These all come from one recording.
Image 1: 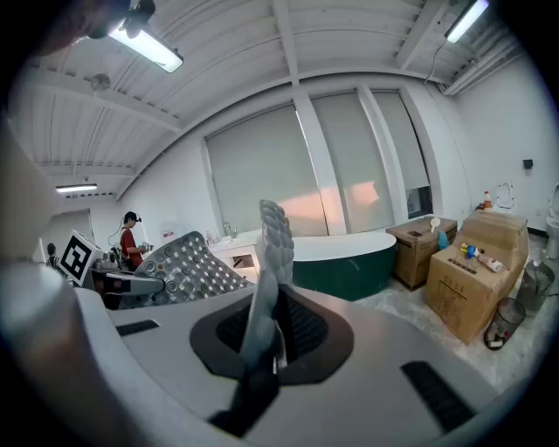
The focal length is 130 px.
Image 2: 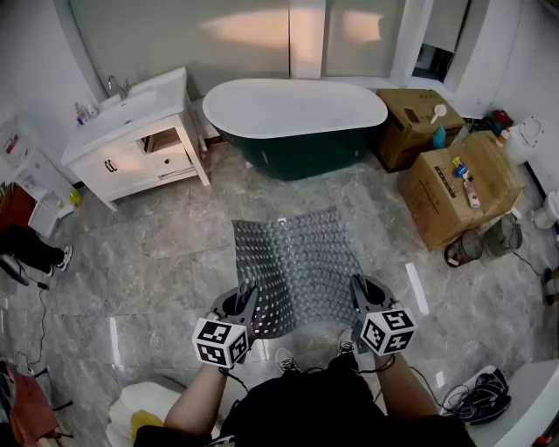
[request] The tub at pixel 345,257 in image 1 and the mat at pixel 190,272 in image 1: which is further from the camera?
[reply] The tub is farther.
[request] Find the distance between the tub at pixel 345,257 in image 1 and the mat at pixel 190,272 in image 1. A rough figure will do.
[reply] ~1.0 m
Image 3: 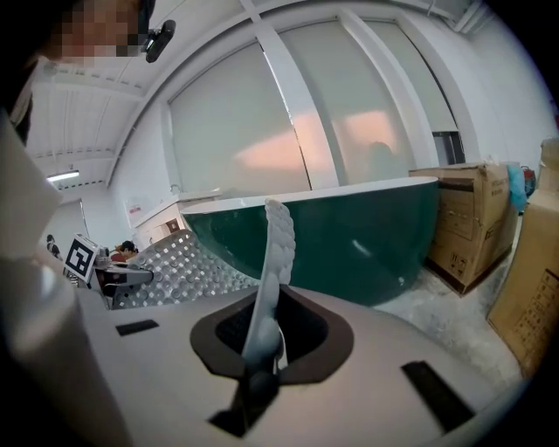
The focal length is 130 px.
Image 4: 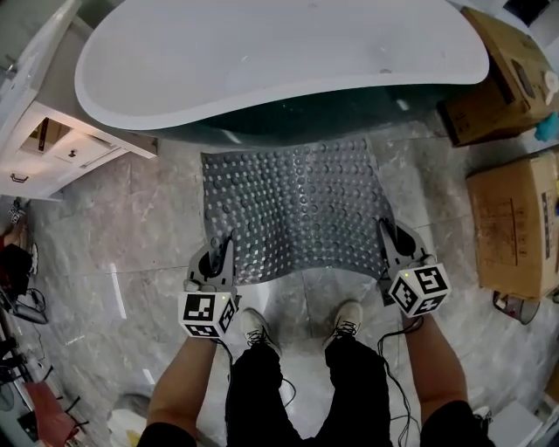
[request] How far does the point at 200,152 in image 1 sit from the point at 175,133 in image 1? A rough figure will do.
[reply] I'd say 0.6 m.
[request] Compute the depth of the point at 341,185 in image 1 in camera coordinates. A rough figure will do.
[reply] 1.7 m from the camera.
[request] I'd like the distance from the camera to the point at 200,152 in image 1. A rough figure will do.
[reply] Depth: 1.8 m.
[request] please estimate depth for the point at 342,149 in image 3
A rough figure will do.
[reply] Roughly 1.0 m from the viewpoint.
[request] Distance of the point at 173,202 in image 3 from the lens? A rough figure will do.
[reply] Close to 0.8 m.
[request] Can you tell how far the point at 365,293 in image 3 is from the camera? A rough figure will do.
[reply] 0.4 m, roughly.
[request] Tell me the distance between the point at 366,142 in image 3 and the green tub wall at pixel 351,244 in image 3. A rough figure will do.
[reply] Around 1.1 m, point to point.
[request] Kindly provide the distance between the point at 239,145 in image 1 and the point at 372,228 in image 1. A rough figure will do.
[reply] Best guess: 2.3 m.
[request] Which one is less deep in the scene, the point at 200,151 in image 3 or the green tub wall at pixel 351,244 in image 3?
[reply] The green tub wall at pixel 351,244 in image 3, I think.
